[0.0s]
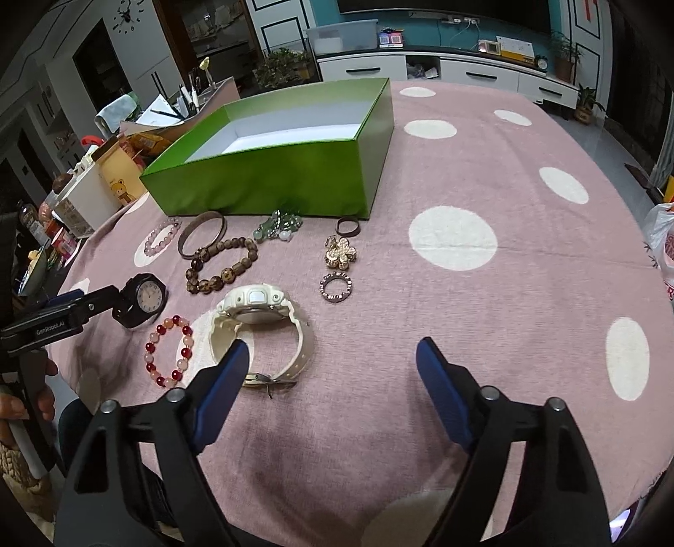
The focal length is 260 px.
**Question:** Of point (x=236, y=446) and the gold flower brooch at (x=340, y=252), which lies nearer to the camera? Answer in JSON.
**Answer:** {"result": "point (x=236, y=446)"}

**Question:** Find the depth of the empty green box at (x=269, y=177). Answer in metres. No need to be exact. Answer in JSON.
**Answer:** {"result_m": 0.20}

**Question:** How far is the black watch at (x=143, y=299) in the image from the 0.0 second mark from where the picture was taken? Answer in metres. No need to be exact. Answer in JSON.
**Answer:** {"result_m": 0.18}

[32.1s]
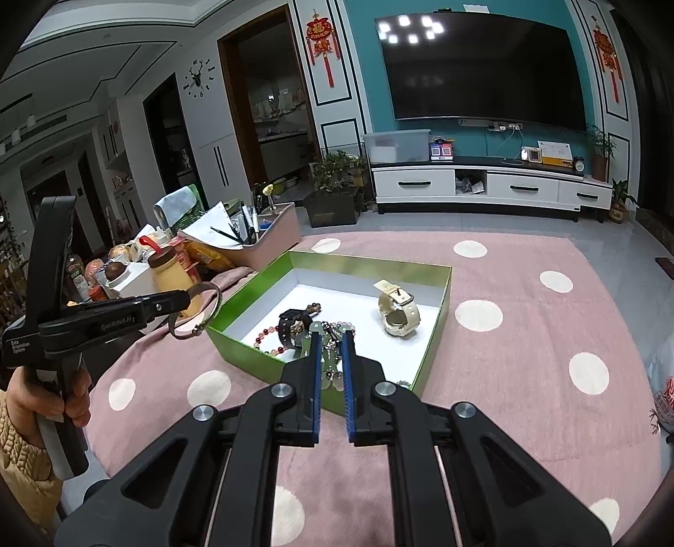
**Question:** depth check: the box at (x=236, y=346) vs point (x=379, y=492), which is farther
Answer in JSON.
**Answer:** {"result": "box at (x=236, y=346)"}

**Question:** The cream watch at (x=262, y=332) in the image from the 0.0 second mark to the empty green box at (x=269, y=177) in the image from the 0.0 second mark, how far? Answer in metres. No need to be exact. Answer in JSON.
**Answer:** {"result_m": 0.12}

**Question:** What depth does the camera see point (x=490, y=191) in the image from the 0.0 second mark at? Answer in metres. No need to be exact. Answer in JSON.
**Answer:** {"result_m": 0.21}

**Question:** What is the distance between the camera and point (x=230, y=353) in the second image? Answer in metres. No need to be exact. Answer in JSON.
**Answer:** {"result_m": 0.30}

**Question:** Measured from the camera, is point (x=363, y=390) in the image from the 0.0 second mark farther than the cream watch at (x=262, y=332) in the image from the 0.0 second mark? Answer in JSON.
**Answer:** {"result": false}

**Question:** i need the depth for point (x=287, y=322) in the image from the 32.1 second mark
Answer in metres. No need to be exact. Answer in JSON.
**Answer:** {"result_m": 0.30}

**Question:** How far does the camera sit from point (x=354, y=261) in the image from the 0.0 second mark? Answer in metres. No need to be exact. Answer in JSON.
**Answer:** {"result_m": 0.19}

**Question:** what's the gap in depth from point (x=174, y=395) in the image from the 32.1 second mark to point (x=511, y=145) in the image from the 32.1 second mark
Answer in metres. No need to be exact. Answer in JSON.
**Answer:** {"result_m": 1.20}

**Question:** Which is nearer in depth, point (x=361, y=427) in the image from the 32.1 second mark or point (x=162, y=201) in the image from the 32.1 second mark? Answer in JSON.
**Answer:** {"result": "point (x=361, y=427) in the image from the 32.1 second mark"}

